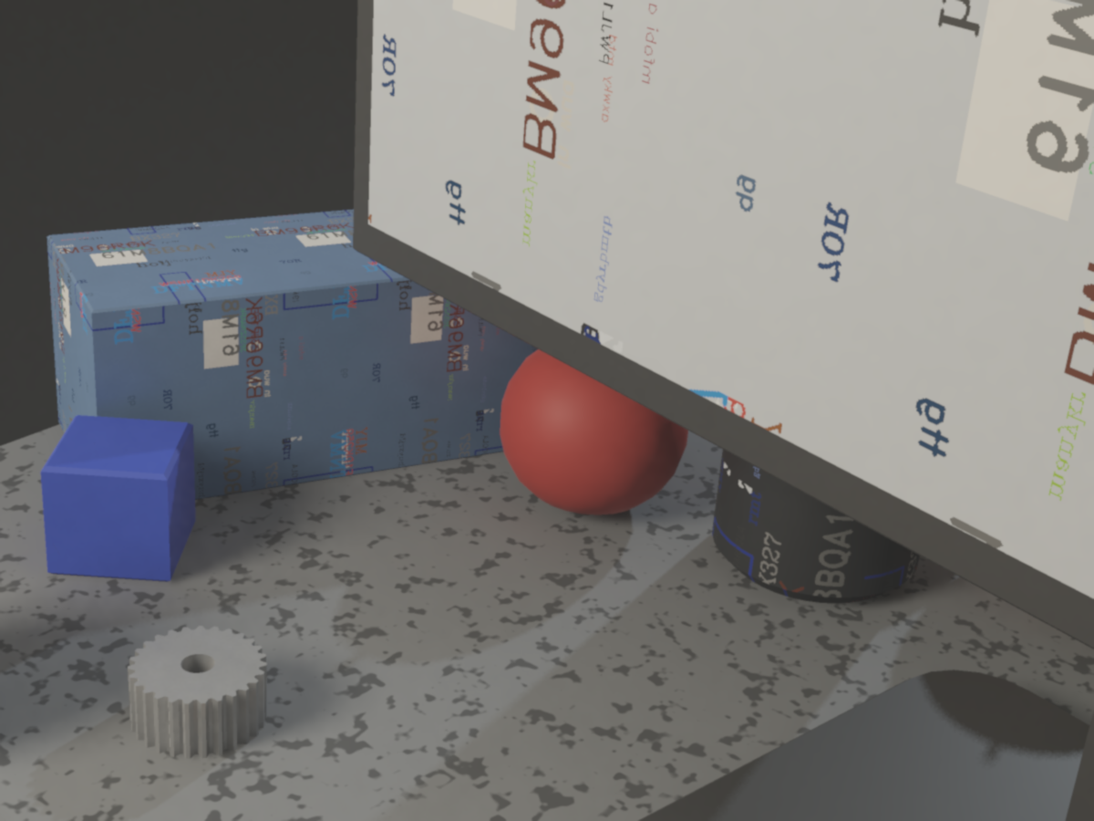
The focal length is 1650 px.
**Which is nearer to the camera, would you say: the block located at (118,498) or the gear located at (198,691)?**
The gear.

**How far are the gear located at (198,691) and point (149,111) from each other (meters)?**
Roughly 3.482 m.

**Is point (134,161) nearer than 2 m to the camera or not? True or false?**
False.

